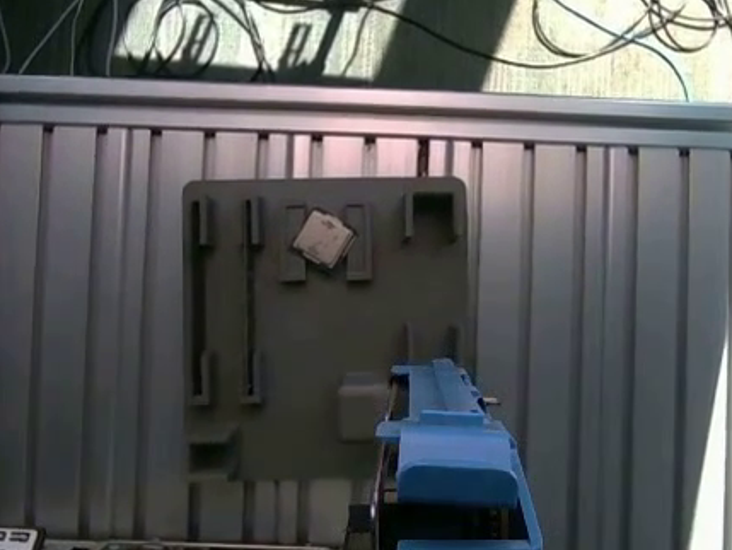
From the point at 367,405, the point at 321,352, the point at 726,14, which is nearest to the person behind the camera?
the point at 367,405

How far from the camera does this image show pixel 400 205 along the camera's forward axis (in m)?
0.49

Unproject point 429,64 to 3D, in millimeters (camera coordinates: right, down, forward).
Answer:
(129, -426, 1358)

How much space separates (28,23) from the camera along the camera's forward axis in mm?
1377

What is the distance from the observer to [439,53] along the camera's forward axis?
135.8cm

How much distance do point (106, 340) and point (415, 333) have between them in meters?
0.23

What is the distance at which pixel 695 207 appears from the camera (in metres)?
0.50

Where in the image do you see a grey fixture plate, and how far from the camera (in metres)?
(326,328), 0.490 metres

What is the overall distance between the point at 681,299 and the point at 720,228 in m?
0.06

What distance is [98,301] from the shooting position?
1.657 ft

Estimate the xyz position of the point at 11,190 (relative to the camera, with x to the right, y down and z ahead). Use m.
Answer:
(-0.262, -0.062, 0.509)

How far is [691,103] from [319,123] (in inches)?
11.16

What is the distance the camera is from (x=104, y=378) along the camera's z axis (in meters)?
0.50

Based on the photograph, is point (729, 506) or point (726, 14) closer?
point (729, 506)

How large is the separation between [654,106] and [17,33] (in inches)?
51.83

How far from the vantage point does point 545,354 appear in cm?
49.7

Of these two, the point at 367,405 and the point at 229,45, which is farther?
the point at 229,45

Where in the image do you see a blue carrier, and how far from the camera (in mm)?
(463, 532), 114 mm

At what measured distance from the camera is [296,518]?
49.5 centimetres
